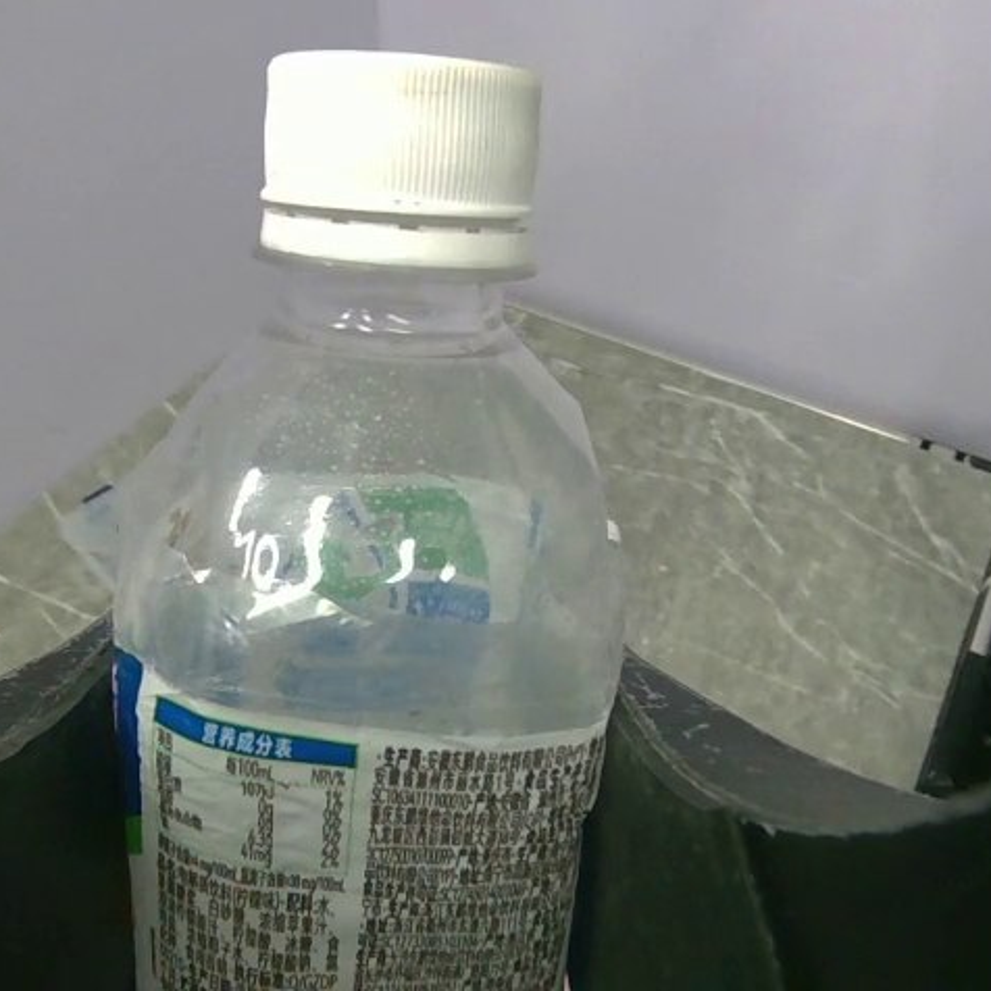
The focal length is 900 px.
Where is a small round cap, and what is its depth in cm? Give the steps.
Position in the image: (402, 132)
Edge pixels: (265, 149), (533, 169)
Size in the image = √((533 - 265)² + (169 - 149)²) = 269 px
Actual size ≈ 2.8 cm
Distance from the camera = focal length × actual size / size in the image = 900 × 2.8 / 269 = 9.4 cm
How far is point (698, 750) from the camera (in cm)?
8.3
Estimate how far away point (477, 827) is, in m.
0.090
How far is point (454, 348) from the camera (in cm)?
9.6
